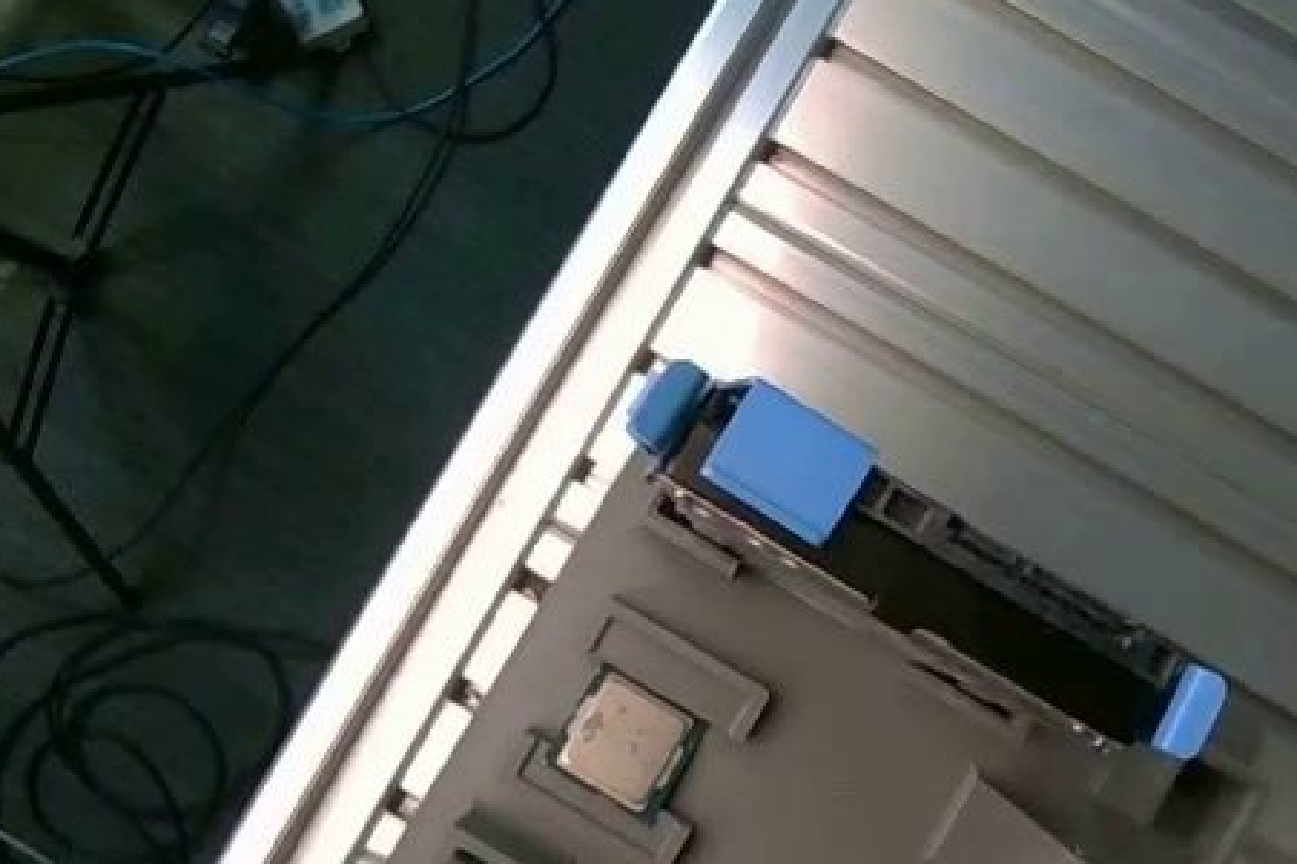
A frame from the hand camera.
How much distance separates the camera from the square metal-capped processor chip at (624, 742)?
About 342 millimetres

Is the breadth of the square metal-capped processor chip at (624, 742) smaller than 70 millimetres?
Yes

